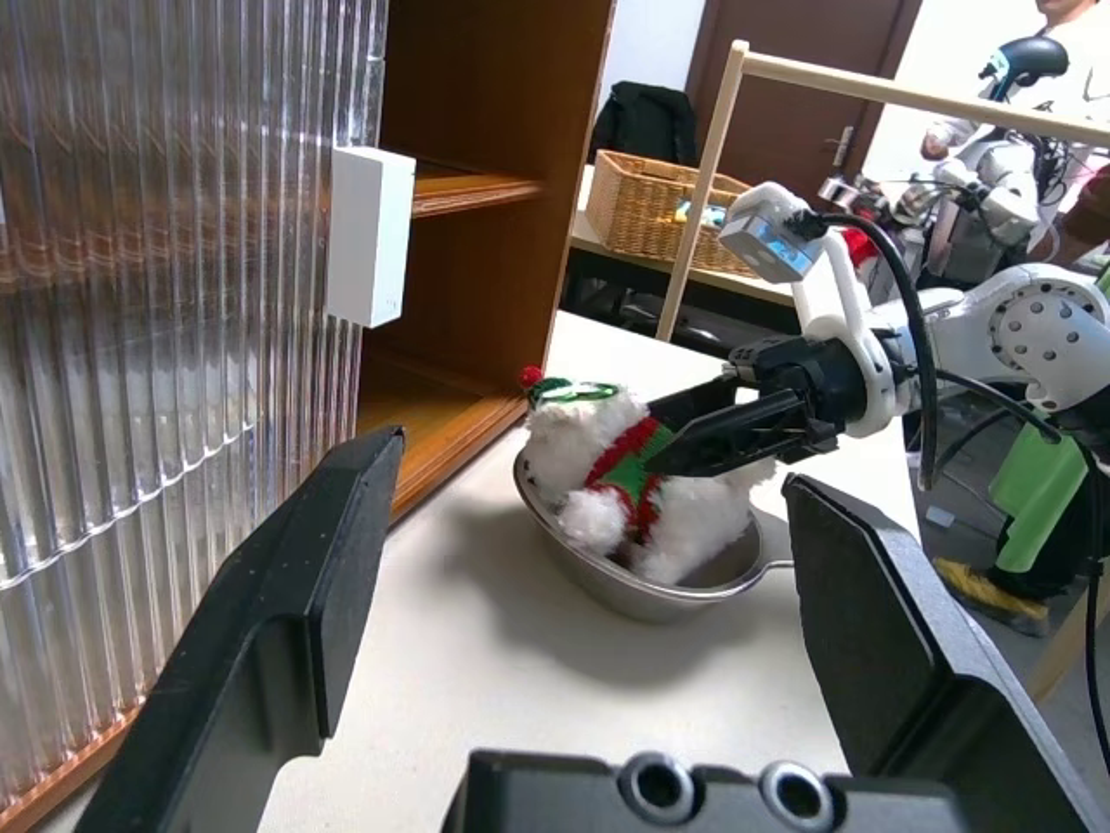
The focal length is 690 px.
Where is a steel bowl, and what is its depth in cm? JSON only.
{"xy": [652, 603], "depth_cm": 31.4}
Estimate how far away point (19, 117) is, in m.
0.123
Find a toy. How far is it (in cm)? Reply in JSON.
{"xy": [592, 432], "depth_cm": 34.4}
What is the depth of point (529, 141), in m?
0.395
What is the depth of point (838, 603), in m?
0.091
